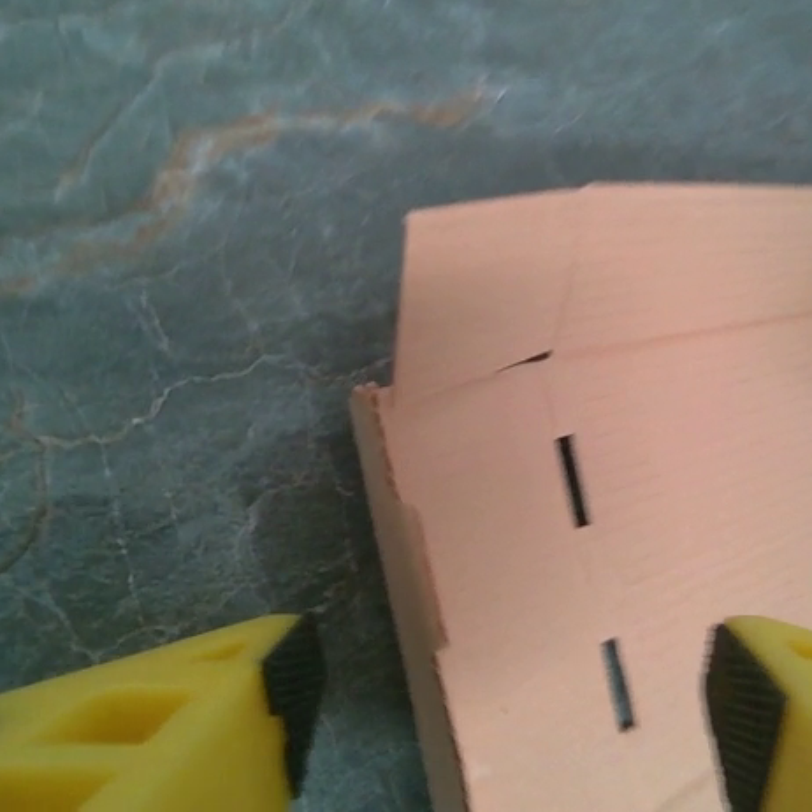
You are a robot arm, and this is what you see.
What's the horizontal offset of the paper box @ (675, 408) from the tool tip in this view?
=> 4.0 cm right, roughly.
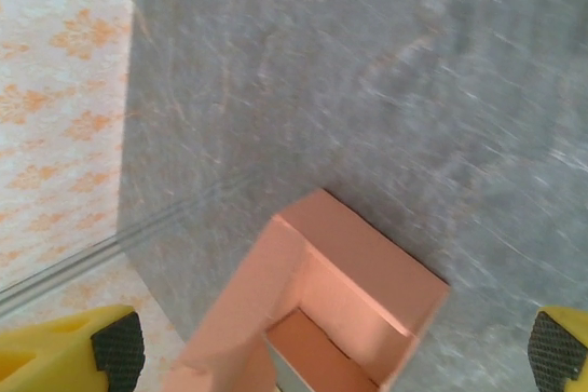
What's the horizontal offset of the paper box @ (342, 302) from the tool tip in this view?
=> 0.6 cm right, roughly.
